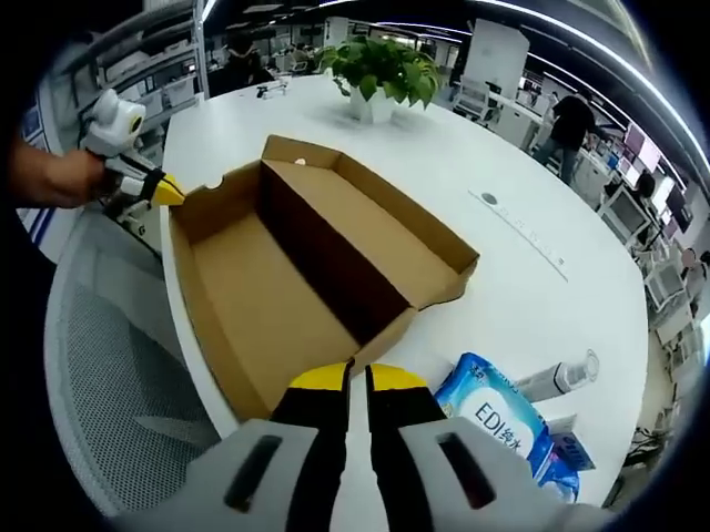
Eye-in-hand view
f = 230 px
1. What's the z-distance of the blue soft pack located at (499, 426) from the camera in mm? Leave out the unit.
152
2. Calculate the distance from the blue soft pack located at (499, 426) to point (439, 99). In mm, please. Leave out the unit.
4609
3. Say the depth of point (176, 215). In mm, please. Leave out the unit.
251
4. need distance point (287, 188) to point (292, 344)
In mm, please. Leave out the unit.
182
5. What depth does the camera see point (439, 99) at in mm? Leave out the unit.
3270
6. How far does point (479, 329) lie from the point of view of this shot in mm? Leave out the unit.
259
